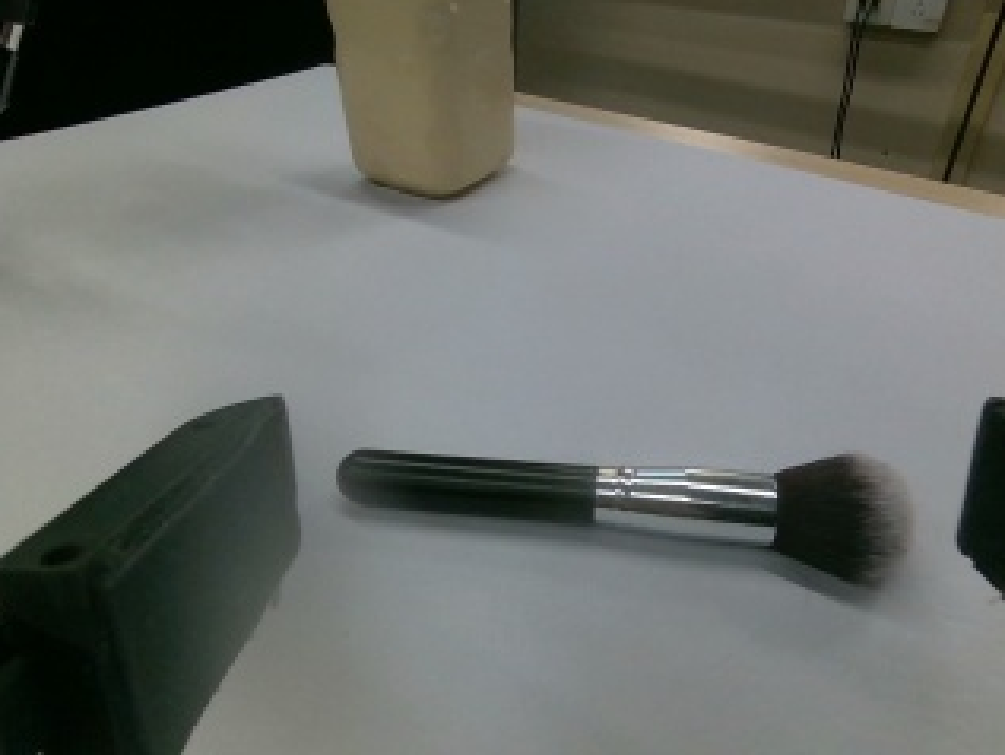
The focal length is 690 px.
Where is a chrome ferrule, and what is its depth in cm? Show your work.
Pixel: (702, 493)
Endpoints: (596, 484), (776, 501)
Size in the image = √((776 - 596)² + (501 - 484)²) = 181 px
True size ≈ 5.1 cm
Distance from the camera = focal length × true size / size in the image = 690 × 5.1 / 181 = 19.4 cm
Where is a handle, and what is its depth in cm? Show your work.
Pixel: (385, 477)
Endpoints: (337, 476), (593, 495)
Size in the image = √((593 - 337)² + (495 - 476)²) = 257 px
True size ≈ 7.8 cm
Distance from the camera = focal length × true size / size in the image = 690 × 7.8 / 257 = 20.9 cm
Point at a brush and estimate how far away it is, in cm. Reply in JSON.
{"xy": [832, 502], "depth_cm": 18.5}
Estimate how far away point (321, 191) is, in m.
0.414
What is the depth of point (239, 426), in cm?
7.8
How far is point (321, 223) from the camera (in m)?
0.379
